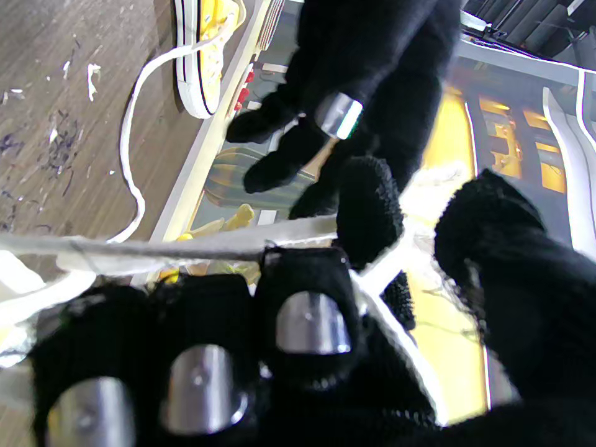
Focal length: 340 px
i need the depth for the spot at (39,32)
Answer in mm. 185 mm.
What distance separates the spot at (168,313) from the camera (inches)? 2.6 in.
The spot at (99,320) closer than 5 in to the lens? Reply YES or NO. YES.
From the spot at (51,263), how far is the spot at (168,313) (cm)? 25.4 cm.
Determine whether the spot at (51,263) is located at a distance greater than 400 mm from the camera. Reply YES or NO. NO.
